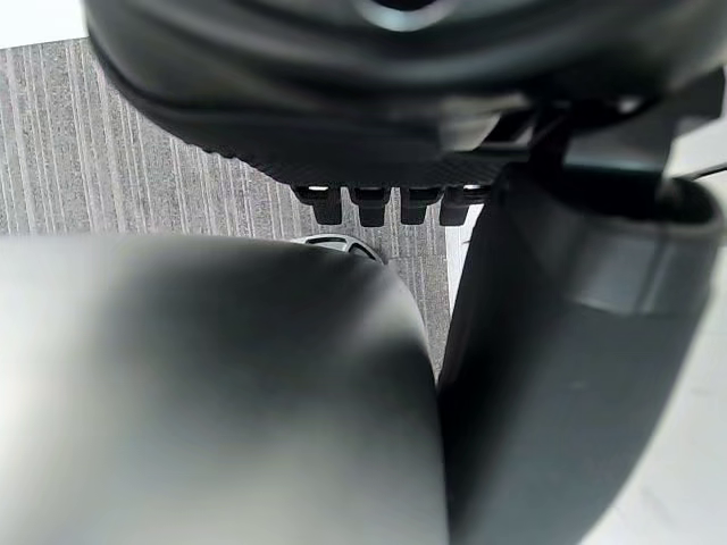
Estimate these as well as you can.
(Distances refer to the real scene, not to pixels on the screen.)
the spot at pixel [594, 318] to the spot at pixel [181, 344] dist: 0.06 m
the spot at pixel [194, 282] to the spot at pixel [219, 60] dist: 0.04 m
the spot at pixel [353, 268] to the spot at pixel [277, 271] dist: 0.02 m
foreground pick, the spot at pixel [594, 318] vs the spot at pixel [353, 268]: the spot at pixel [594, 318]
